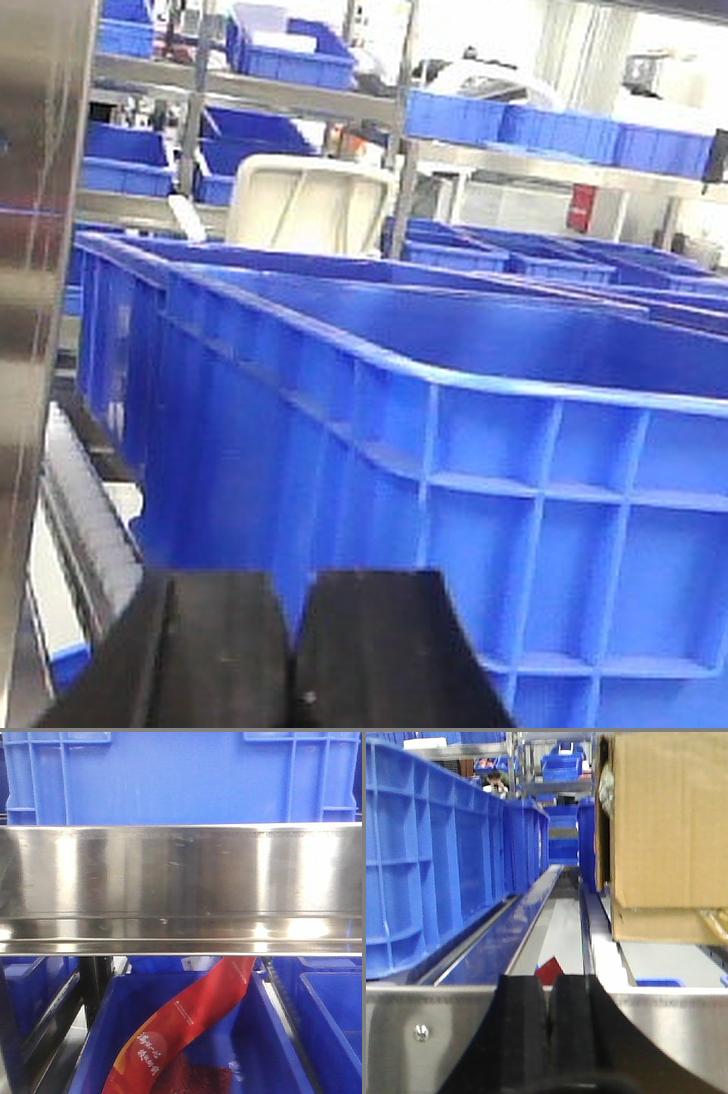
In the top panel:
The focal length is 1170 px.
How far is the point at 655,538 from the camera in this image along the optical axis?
1.146 feet

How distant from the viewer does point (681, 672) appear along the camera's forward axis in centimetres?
35.8

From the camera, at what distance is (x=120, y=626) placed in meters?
0.102

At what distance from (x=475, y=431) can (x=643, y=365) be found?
472 millimetres

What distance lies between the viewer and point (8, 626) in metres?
0.318

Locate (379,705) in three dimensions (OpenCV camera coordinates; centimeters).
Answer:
(0.1, 2.6, 9.1)

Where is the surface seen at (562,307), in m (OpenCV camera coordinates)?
(0.132, -0.038, 0.799)

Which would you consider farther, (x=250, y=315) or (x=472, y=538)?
(x=250, y=315)

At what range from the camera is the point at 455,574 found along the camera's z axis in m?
0.335

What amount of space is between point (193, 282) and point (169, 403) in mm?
80

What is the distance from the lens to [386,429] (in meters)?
0.346

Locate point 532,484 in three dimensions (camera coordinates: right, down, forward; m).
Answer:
(0.046, 0.033, 0.333)

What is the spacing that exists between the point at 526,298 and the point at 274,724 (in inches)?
28.43

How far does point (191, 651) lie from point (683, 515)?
0.898 feet

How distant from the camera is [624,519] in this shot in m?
0.340

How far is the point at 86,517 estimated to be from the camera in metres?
0.644

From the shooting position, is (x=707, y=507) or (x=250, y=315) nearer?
(x=707, y=507)

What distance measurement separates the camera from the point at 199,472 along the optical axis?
1.803ft

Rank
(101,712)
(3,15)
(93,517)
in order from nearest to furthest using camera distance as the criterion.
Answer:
(101,712) < (3,15) < (93,517)

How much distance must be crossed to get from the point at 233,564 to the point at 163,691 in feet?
1.296

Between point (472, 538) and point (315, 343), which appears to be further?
point (315, 343)

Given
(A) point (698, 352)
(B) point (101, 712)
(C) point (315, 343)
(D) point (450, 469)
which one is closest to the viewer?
(B) point (101, 712)

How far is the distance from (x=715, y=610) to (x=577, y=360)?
45.6 centimetres
